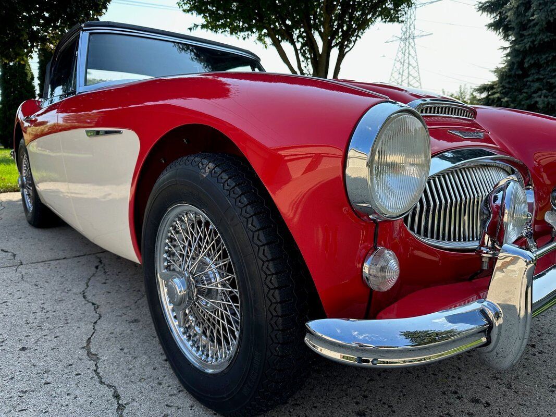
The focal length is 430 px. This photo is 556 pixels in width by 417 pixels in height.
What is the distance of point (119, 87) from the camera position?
185 cm

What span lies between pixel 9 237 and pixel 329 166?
3.44 meters

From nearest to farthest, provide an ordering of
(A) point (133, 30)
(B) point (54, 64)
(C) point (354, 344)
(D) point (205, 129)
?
(C) point (354, 344), (D) point (205, 129), (A) point (133, 30), (B) point (54, 64)

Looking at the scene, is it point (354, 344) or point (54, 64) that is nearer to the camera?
point (354, 344)

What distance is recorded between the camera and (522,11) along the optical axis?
1166 centimetres

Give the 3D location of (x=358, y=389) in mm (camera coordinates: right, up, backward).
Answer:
(297, -667, -1568)

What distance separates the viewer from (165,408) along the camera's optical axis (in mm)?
1453

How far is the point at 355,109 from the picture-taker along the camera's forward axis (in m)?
1.12

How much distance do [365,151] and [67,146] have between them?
178 cm

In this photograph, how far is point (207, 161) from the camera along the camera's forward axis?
1.32m

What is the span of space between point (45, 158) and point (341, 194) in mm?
2324

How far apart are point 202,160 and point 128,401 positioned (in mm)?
886

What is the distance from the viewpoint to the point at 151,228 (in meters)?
1.57

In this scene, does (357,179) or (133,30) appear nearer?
(357,179)

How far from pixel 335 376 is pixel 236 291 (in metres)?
0.62

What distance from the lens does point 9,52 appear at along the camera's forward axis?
8828 mm

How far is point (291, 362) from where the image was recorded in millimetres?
1164

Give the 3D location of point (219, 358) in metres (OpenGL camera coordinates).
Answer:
(-0.19, -0.50, -1.42)

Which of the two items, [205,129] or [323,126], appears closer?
[323,126]

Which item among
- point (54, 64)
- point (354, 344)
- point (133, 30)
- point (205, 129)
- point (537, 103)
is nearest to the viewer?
point (354, 344)

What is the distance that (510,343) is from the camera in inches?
41.4

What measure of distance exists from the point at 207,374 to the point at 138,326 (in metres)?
0.78

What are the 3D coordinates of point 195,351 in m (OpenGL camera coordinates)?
(-0.29, -0.51, -1.51)
